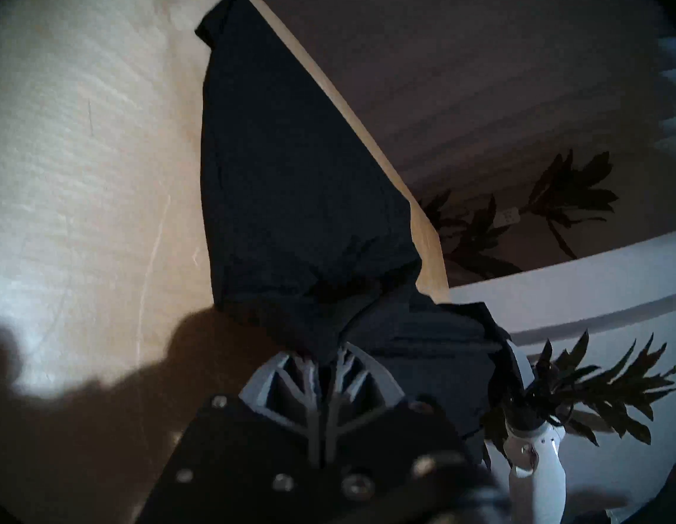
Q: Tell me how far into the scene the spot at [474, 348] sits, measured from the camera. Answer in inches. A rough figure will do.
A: 14 inches
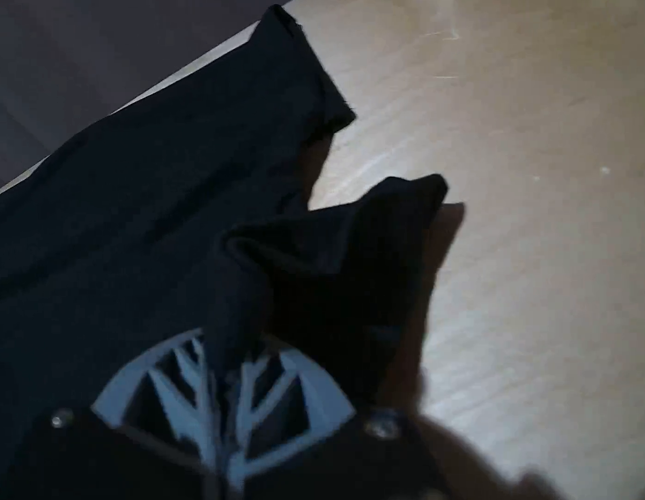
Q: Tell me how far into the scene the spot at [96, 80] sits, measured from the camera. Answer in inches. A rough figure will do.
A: 35 inches
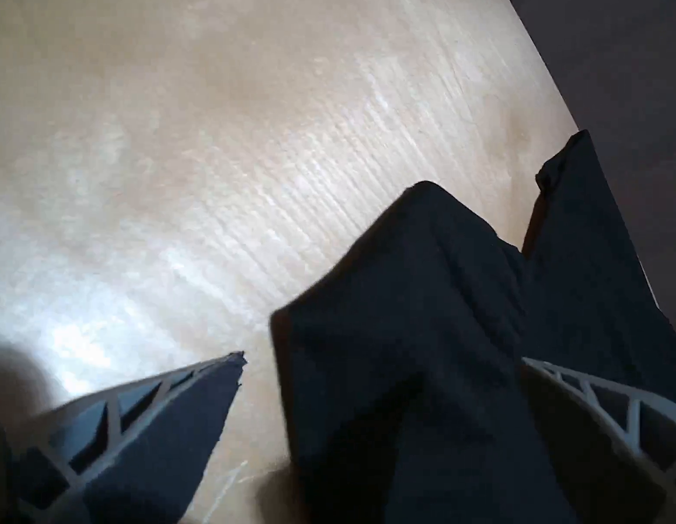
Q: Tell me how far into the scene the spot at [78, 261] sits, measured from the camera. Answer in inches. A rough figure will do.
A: 4 inches
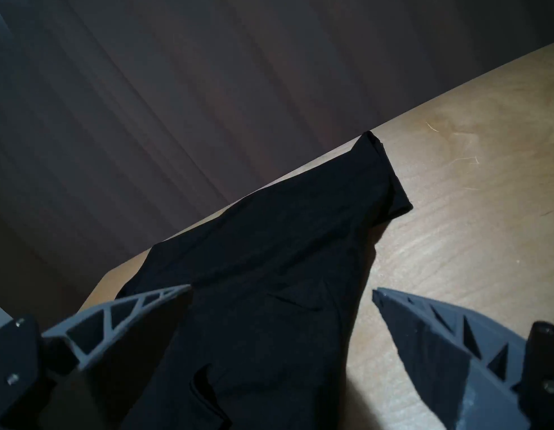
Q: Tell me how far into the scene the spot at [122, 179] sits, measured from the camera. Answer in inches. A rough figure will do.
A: 49 inches
